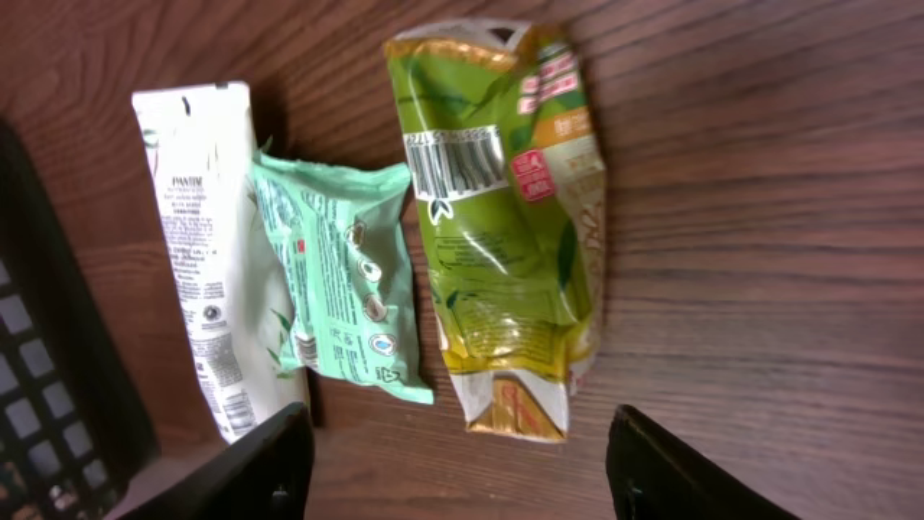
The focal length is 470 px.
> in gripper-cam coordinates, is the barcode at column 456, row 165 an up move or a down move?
It has to go up to point at the barcode at column 456, row 165.
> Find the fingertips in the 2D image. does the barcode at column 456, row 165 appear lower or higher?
In the 2D image, the barcode at column 456, row 165 appears higher than the fingertips.
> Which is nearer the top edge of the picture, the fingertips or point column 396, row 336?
Point column 396, row 336 is closer to the top edge than the fingertips.
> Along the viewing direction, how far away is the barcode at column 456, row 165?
About 13.1 centimetres from the camera.
